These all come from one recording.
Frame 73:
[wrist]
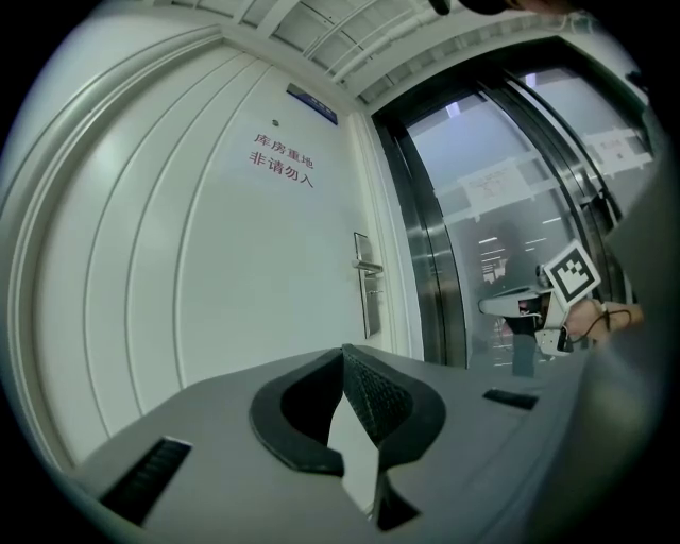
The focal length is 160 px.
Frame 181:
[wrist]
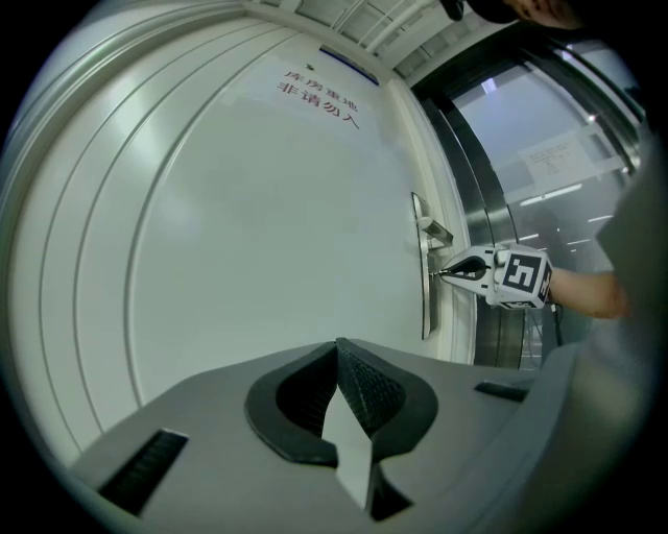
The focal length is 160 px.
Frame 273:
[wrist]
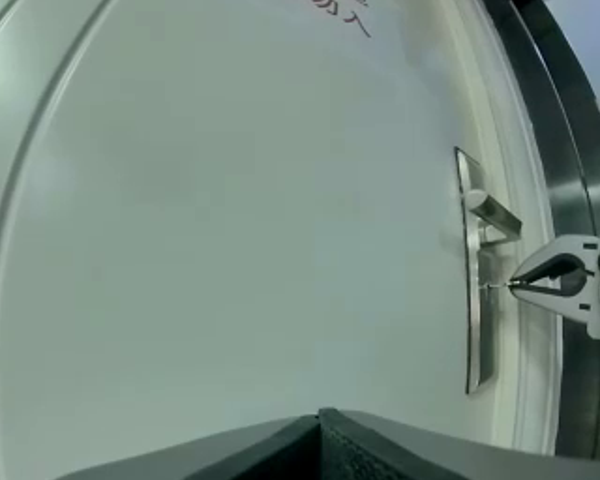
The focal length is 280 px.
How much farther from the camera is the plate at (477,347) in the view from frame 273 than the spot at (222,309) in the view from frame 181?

0.170 m.

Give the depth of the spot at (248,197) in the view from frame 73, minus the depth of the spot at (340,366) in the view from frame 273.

0.089 m.

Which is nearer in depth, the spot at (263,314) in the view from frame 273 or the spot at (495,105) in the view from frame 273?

The spot at (263,314) in the view from frame 273.

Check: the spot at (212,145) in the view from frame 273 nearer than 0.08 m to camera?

No.

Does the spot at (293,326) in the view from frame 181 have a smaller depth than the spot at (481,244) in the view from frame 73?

Yes.

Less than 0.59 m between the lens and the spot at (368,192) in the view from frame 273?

Yes.

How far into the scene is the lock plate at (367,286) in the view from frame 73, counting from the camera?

Roughly 0.495 m.

